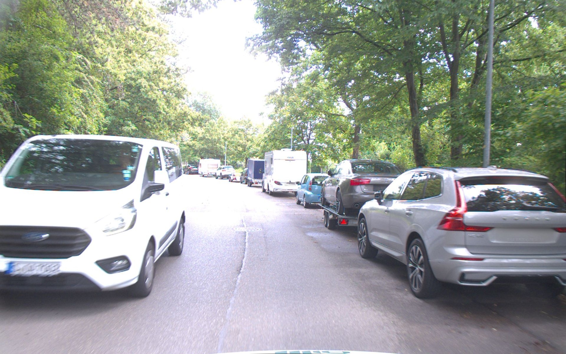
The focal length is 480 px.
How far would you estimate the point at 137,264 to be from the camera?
5.78 meters

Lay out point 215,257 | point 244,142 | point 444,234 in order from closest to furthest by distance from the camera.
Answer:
point 444,234 → point 215,257 → point 244,142

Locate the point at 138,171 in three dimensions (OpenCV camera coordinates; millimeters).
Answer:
(-2339, -37, 7455)

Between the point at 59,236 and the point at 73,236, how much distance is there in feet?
0.48

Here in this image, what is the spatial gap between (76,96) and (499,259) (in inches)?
508

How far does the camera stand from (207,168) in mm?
68071

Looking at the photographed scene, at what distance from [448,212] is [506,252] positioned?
75cm

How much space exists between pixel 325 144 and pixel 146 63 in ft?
61.2

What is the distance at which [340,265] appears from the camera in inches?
317

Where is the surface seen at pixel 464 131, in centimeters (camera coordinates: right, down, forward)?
(405, -94, 1089)

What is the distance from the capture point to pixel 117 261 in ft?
18.3

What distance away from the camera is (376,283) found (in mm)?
6812

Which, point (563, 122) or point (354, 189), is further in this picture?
point (354, 189)

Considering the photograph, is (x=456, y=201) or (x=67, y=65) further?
(x=67, y=65)

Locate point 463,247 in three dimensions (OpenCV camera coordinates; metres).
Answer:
(2.01, 0.79, 5.45)

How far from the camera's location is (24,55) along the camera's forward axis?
14890 millimetres

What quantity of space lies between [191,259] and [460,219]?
15.7 feet

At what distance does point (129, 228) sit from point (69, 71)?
12.3 m

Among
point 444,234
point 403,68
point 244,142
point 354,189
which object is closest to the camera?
point 444,234

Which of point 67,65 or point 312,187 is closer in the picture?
point 67,65

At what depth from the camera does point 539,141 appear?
7.77 metres

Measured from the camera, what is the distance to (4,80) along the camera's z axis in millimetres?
12008

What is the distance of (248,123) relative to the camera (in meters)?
62.9
